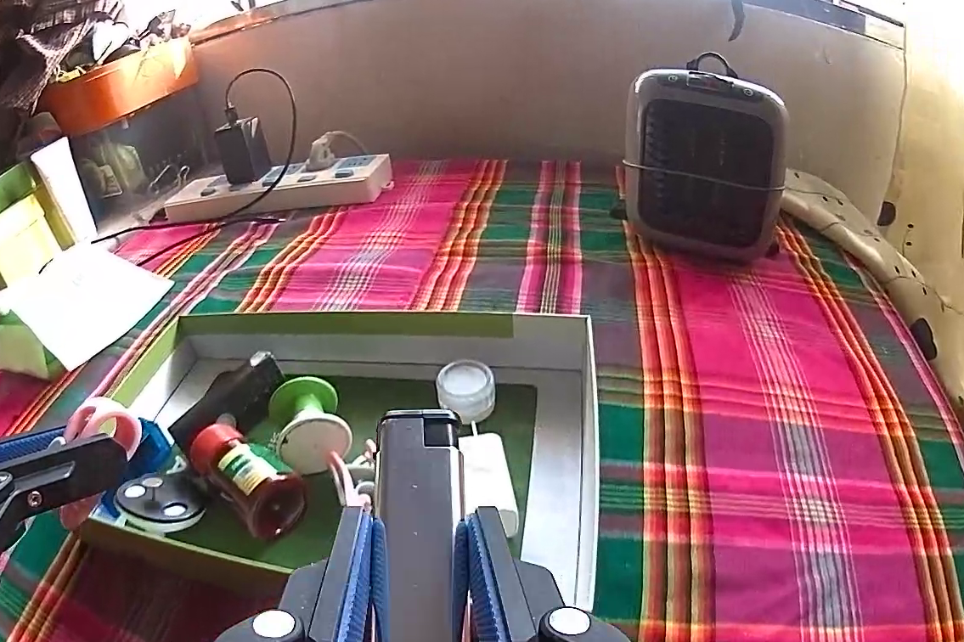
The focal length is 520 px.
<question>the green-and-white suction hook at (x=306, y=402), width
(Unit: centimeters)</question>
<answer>2.8 cm</answer>
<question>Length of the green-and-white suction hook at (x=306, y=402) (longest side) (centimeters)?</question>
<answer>4.5 cm</answer>
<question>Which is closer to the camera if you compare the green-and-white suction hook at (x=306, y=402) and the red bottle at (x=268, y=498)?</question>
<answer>the red bottle</answer>
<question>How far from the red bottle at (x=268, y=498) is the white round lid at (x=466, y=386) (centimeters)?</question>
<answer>10.3 cm</answer>
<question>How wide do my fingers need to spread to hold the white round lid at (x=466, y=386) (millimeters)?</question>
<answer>26 mm</answer>
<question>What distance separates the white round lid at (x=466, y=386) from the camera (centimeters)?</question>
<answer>24.3 cm</answer>
